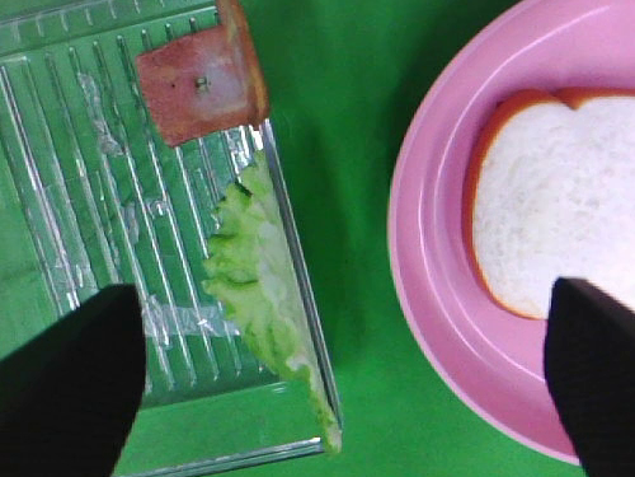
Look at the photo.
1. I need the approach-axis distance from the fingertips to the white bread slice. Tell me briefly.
The white bread slice: 12.4 cm.
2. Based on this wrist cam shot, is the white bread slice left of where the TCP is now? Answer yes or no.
no
